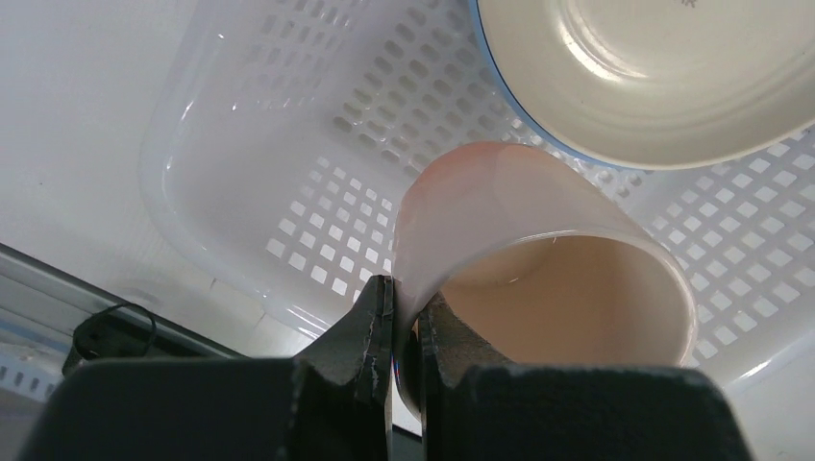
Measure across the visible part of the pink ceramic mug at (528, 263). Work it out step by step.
Real size ≈ 6.7 cm
Endpoints: (396, 289), (651, 239)
Apparent size = √((651 - 396)² + (289 - 239)²) = 260 px
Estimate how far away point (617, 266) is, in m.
0.146
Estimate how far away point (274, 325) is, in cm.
31.0
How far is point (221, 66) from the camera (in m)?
0.128
